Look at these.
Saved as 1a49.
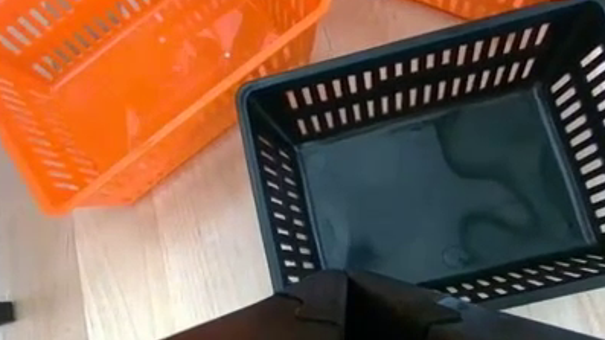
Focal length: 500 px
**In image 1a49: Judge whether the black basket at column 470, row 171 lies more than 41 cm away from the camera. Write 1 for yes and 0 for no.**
0

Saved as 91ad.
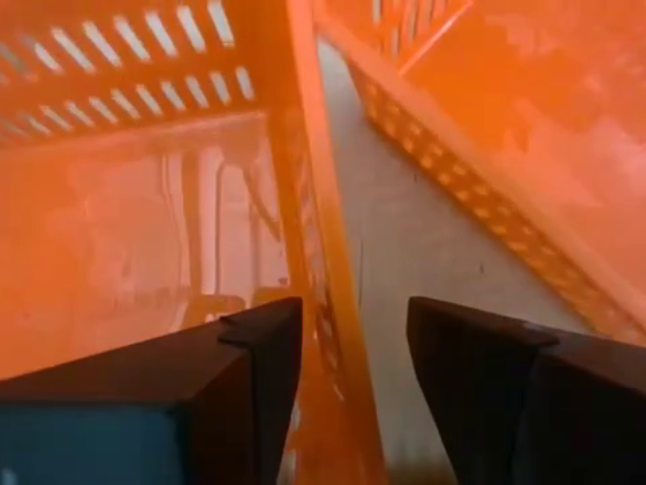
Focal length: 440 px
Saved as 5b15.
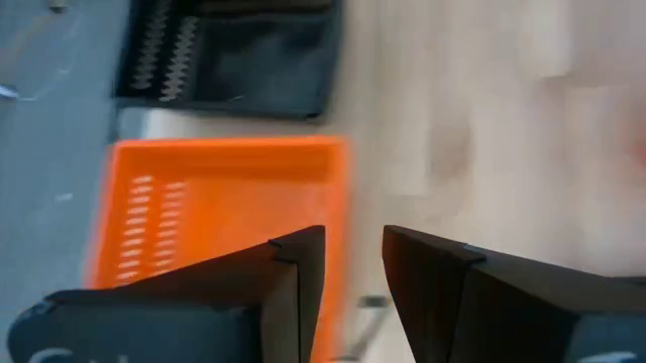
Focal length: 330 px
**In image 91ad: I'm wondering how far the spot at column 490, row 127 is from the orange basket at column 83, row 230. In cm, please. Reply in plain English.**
Around 14.0 cm, point to point.

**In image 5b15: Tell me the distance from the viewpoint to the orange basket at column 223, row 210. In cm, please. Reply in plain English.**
About 37.6 cm.

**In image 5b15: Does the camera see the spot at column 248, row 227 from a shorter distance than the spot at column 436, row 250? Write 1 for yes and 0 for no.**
0

